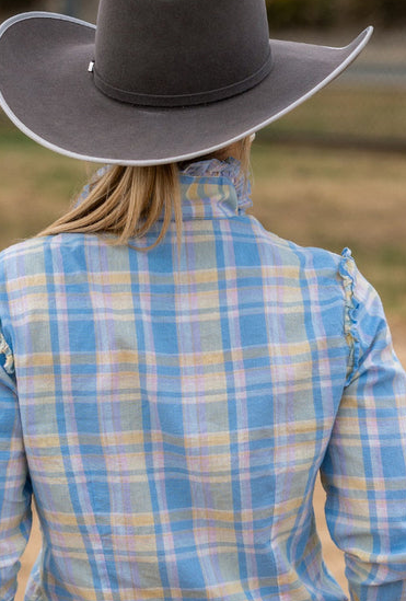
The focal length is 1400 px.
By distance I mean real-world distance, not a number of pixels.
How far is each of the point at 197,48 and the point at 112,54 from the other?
10 centimetres

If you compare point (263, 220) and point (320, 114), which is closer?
point (263, 220)

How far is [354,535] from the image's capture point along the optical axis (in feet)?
5.48

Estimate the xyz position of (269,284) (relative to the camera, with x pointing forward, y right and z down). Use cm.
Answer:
(159, 8, -2)

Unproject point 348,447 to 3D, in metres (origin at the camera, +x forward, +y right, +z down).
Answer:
(1.64, 0.17, 0.17)

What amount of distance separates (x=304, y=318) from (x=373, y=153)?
1206 centimetres

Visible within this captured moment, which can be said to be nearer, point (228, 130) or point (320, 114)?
point (228, 130)

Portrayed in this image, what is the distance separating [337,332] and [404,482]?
0.66 ft

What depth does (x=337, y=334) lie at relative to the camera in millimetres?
1604

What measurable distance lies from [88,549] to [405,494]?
0.38 m

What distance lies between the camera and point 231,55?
1.62 metres

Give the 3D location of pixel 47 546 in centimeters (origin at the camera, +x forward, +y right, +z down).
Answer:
(167, -19, 29)

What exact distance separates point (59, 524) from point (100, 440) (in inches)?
4.7

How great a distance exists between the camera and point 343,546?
170cm

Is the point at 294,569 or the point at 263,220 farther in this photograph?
the point at 263,220

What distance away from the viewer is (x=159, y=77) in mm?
1623

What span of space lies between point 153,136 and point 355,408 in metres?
0.39

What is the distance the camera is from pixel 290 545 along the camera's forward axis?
1.66 m

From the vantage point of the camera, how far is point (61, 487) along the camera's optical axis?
1.60 metres

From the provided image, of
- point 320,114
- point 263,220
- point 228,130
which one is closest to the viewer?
point 228,130

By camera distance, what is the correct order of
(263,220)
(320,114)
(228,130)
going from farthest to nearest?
(320,114) > (263,220) > (228,130)

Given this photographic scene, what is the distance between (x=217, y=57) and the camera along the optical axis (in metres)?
1.62

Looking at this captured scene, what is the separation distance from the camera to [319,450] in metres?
1.63
